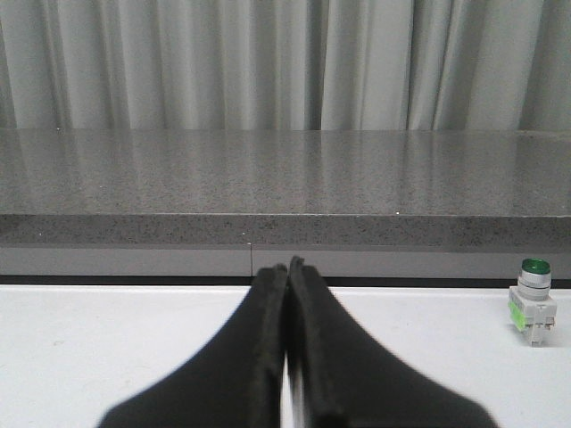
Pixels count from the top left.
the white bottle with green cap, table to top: 8.2 cm
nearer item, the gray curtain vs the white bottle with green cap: the white bottle with green cap
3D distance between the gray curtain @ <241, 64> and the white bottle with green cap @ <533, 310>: 86.7 cm
